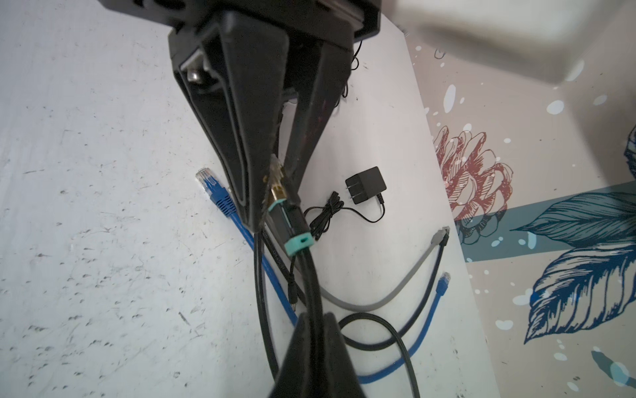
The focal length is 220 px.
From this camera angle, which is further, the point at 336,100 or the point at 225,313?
the point at 225,313

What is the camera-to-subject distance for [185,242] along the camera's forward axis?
176mm

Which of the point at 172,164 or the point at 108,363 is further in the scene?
the point at 172,164

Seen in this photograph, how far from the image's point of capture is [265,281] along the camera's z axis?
20.4cm

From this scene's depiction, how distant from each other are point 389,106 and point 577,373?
526 mm

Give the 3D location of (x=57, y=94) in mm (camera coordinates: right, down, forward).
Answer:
(-181, -66, 155)

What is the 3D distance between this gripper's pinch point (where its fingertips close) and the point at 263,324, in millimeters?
112

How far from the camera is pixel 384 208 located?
0.333m

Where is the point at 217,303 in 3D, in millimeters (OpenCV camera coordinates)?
(-79, 80, 177)

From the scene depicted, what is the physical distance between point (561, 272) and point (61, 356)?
0.627 meters

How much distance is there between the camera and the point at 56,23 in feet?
0.546

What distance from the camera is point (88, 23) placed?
179 millimetres

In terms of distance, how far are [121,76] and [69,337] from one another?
0.177 meters

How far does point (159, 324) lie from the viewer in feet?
0.501

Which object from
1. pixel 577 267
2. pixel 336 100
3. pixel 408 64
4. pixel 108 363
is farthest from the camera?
pixel 408 64

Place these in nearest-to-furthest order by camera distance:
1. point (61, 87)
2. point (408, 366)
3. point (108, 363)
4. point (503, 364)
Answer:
point (108, 363), point (61, 87), point (408, 366), point (503, 364)

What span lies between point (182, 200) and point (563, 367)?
0.615 meters

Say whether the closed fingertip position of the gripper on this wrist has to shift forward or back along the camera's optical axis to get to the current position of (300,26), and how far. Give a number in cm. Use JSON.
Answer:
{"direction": "back", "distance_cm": 1.8}

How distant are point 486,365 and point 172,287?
0.512 metres

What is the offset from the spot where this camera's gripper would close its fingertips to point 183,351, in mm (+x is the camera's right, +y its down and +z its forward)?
(-93, 52, 62)

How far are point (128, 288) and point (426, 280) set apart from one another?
0.372 meters

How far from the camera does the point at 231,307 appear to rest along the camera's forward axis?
0.181 metres

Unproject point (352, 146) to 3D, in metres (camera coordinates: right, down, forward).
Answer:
(0.055, -0.070, 0.341)

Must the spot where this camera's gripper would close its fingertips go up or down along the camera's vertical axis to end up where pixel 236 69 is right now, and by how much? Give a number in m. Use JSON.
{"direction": "up", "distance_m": 0.086}

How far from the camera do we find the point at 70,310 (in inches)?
5.16

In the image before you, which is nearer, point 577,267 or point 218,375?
point 218,375

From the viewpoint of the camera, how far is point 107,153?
16.2 centimetres
